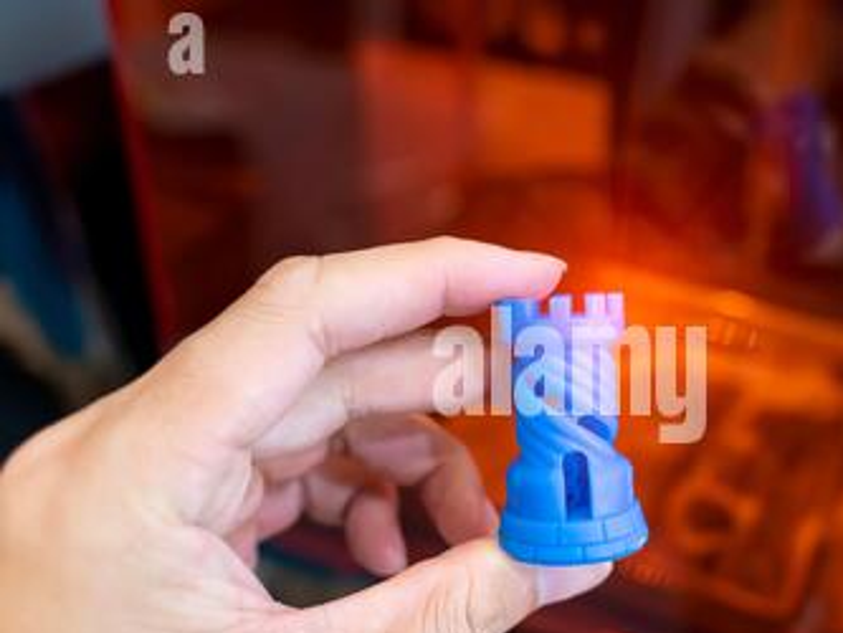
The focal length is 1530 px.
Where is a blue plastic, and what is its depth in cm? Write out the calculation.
Location: (568, 436)
Edge pixels: (560, 297), (575, 563)
Size in pixels = √((575 - 560)² + (563 - 297)²) = 266 px
Physical size ≈ 4.6 cm
Depth = focal length · physical size / size in pixels = 1530 · 4.6 / 266 = 26.5 cm
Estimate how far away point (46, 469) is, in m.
0.276
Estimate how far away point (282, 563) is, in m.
0.367
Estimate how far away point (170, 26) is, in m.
0.385
